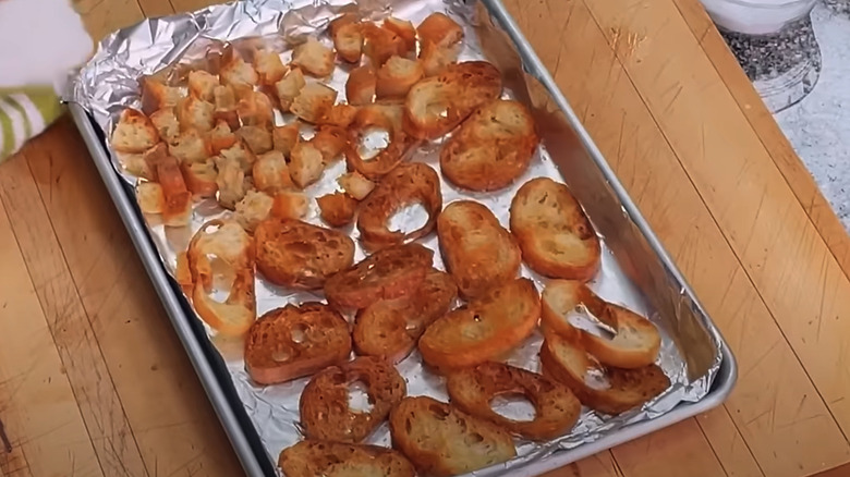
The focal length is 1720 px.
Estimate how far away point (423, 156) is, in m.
1.186
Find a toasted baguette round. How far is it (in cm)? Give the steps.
Location: (599, 377)
Edge pixels: (541, 356), (654, 396)
Size in pixels = √((654 - 541)² + (396 - 356)²) = 120 px
Physical size ≈ 7.4 cm
Distance = focal length · physical size / size in pixels = 1720 · 7.4 / 120 = 106.1 cm
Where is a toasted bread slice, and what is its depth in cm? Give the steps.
Location: (520, 383)
Edge pixels: (448, 379), (578, 417)
Size in pixels = √((578 - 448)² + (417 - 379)²) = 135 px
Physical size ≈ 8.3 cm
Distance = focal length · physical size / size in pixels = 1720 · 8.3 / 135 = 105.7 cm
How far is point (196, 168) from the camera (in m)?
1.138
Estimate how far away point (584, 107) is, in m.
1.220
